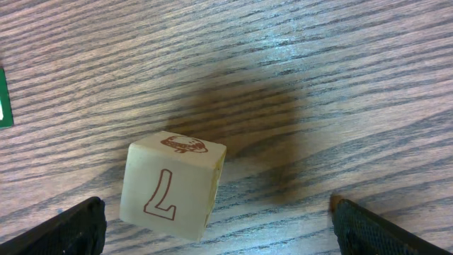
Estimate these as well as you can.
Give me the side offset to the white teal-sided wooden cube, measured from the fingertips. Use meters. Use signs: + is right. -0.016
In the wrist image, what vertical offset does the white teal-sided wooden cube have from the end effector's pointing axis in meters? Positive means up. 0.029
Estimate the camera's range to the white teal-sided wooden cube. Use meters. 0.076
